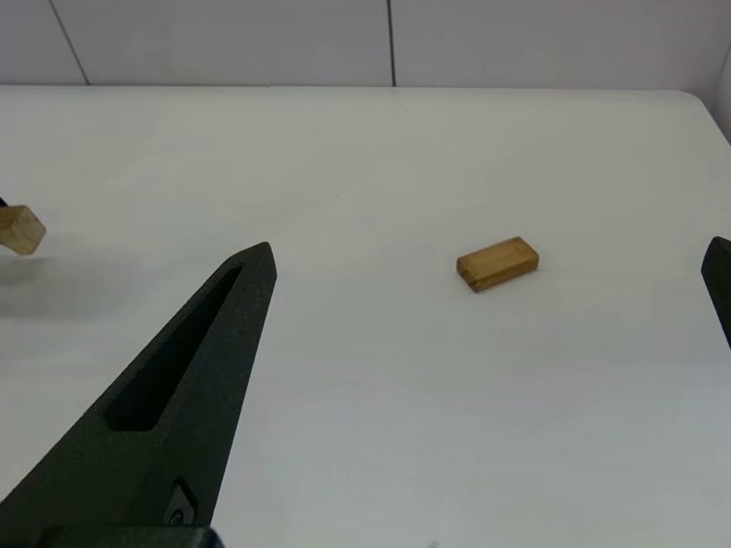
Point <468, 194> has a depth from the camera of 0.530 metres.
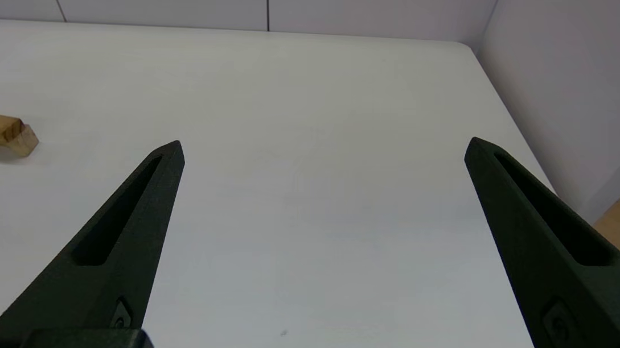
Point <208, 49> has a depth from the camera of 0.646 metres.
